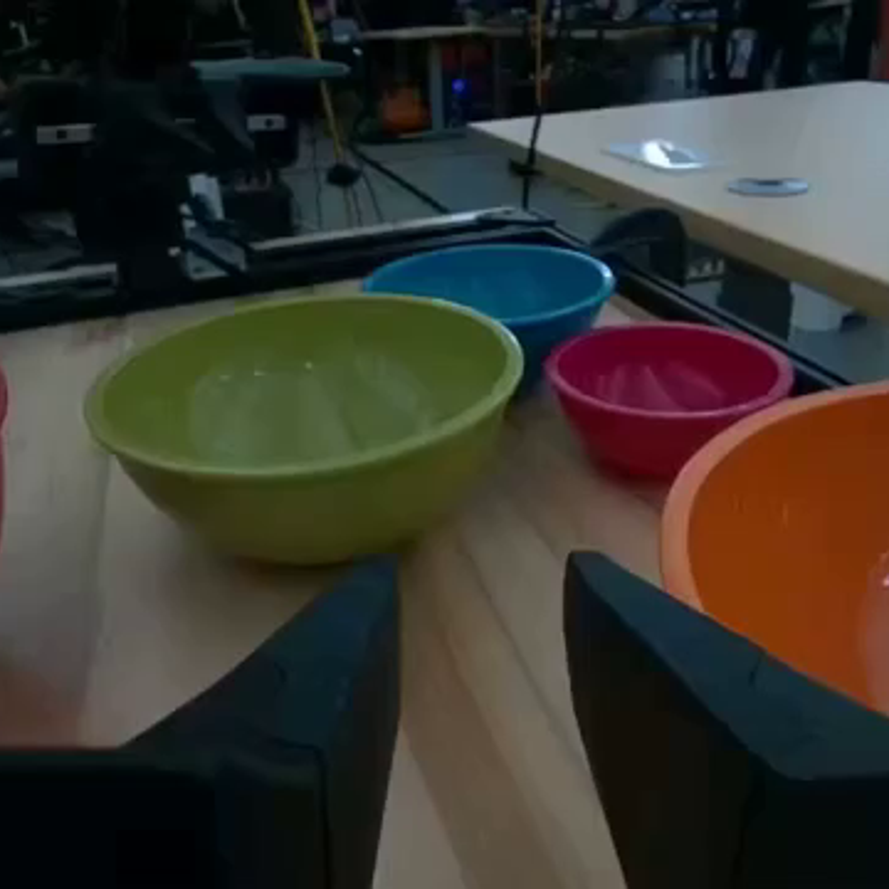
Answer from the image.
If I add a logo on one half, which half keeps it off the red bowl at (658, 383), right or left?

Left

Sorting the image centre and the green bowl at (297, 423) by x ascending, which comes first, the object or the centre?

The object

